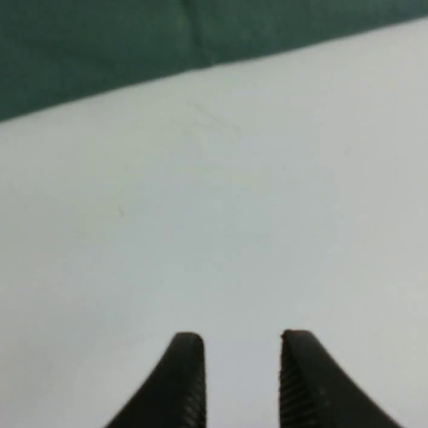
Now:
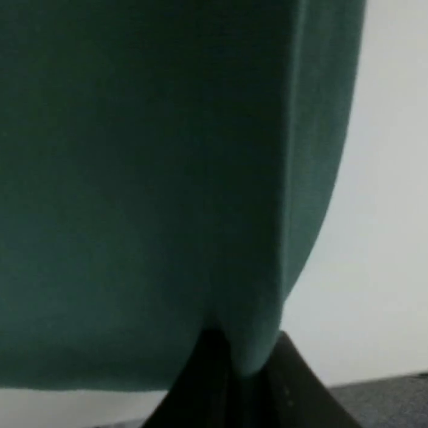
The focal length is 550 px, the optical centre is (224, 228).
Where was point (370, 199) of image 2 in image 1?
[353, 312]
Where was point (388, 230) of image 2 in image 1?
[368, 331]
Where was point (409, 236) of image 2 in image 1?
[382, 336]
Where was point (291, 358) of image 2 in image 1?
on the gripper
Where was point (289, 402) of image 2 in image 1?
on the gripper
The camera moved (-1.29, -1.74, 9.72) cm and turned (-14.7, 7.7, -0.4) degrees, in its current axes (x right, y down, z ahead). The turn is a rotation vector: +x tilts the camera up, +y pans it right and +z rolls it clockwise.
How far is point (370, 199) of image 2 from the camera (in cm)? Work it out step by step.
In image 1: (353, 312)
Lens distortion: small
Corrected for the turn = (353, 312) rotated by (14.7, -7.7, 0.4) degrees = (276, 170)
Disparity in x = 276 − 370 = -94 px
Pixels from centre = 276 − 224 = 52 px
Depth = (focal length × move right − pixels from centre × move ahead) ÷ disparity = (550 × (-1.29) − 52 × 9.72) ÷ (-94) = (-709.5 − 505.44) ÷ (-94) = -1214.94 ÷ (-94) = 12.9 cm
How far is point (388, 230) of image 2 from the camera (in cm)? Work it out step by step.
In image 1: (368, 331)
Lens distortion: small
Corrected for the turn = (368, 331) rotated by (14.7, -7.7, 0.4) degrees = (289, 188)
Disparity in x = 289 − 388 = -99 px
Pixels from centre = 289 − 224 = 65 px
Depth = (focal length × move right − pixels from centre × move ahead) ÷ disparity = (550 × (-1.29) − 65 × 9.72) ÷ (-99) = (-709.5 − 631.8) ÷ (-99) = -1341.3 ÷ (-99) = 13.5 cm
